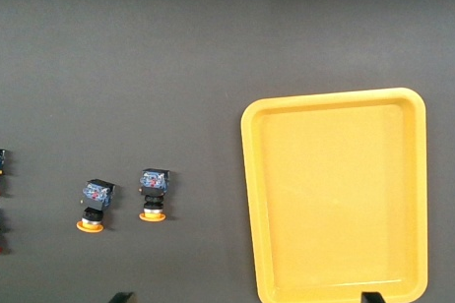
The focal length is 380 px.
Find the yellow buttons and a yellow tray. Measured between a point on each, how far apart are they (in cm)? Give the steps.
Yellow buttons: pixel (95, 205), depth ~ 58.8 cm
Yellow tray: pixel (338, 194), depth ~ 59.1 cm
Offset in the image plane ~ 37.7 cm
Depth offset = 59.1 - 58.8 = 0.3 cm
Total distance = sqrt(offset in the image plane**2 + depth offset**2) = sqrt(37.7**2 + 0.3**2) = 37.7 cm
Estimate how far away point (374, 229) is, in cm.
60.1
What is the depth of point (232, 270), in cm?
62.6
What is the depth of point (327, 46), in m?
0.557
